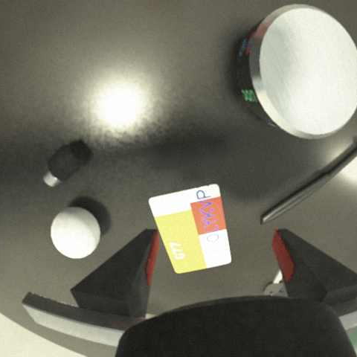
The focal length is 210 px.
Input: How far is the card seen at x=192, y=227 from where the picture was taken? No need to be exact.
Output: Somewhere near 17 cm.
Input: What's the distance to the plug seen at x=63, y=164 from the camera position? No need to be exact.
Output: Its depth is about 13 cm.
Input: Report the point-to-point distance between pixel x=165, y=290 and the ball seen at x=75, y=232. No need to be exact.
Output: Around 12 cm.
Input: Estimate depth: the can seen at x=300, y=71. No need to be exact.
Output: I'd say 9 cm.
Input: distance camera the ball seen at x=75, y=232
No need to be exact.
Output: Depth: 14 cm.
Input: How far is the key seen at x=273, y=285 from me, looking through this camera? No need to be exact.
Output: That's 21 cm.
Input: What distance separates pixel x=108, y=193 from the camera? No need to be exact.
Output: I'd say 16 cm.
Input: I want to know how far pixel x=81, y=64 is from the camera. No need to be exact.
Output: I'd estimate 12 cm.
